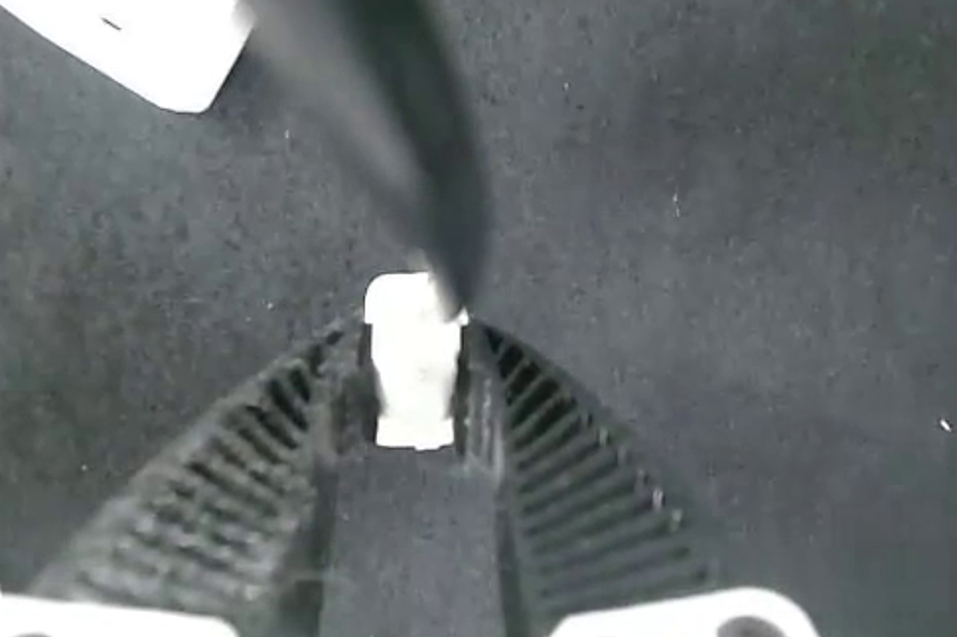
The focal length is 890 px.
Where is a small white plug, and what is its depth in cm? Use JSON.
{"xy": [413, 352], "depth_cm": 12.3}
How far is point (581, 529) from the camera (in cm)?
9.0
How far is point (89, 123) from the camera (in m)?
0.202
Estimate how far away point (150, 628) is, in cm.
7.5
